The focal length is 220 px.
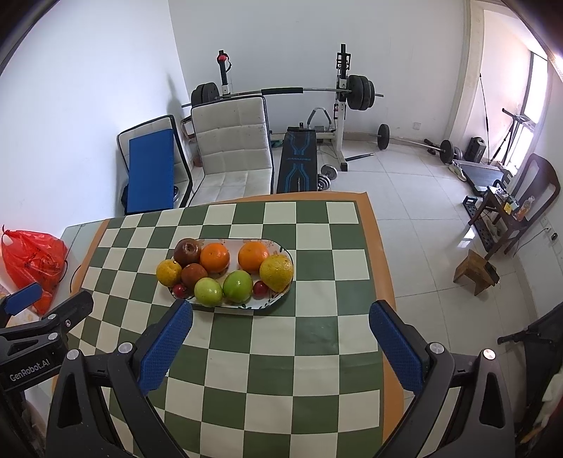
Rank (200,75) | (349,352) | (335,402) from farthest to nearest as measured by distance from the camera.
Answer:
1. (200,75)
2. (349,352)
3. (335,402)

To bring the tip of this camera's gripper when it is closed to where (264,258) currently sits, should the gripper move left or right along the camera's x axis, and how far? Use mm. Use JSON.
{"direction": "left", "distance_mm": 31}

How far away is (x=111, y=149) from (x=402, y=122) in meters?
2.758

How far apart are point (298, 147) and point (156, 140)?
1180 millimetres

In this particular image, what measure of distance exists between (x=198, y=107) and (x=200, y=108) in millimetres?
12

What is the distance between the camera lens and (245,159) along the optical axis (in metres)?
1.147

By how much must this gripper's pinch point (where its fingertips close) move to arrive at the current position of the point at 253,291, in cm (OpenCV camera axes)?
(-5.1, 6.4, 27.7)

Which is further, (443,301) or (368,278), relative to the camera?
(443,301)

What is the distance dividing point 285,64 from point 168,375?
226.7cm

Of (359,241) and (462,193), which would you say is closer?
(359,241)

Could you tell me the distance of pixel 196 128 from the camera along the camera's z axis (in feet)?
3.285

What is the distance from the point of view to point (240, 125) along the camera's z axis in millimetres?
1011

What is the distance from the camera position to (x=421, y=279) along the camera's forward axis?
1162mm

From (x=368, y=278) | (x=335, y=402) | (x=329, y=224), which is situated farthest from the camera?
(x=329, y=224)

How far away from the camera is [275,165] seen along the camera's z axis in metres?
1.884

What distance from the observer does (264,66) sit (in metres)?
1.554

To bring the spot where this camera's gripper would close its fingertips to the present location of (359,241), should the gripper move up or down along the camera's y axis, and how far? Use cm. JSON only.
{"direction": "up", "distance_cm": 3.0}

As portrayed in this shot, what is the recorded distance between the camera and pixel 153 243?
0.529 meters

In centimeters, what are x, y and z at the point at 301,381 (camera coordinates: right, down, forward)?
(3.8, 24.9, 32.0)

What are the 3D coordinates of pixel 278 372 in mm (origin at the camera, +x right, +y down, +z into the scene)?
(-2, 237, 333)

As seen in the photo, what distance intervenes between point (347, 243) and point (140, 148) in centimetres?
116.5

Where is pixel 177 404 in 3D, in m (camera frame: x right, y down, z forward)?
(-0.196, 0.318, 0.290)

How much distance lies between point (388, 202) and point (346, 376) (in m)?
1.573

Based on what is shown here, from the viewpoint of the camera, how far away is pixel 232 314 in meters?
0.406

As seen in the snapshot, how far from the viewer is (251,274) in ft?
1.439

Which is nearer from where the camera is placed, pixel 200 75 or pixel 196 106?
pixel 196 106

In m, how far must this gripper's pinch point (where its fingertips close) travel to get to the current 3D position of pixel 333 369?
0.295
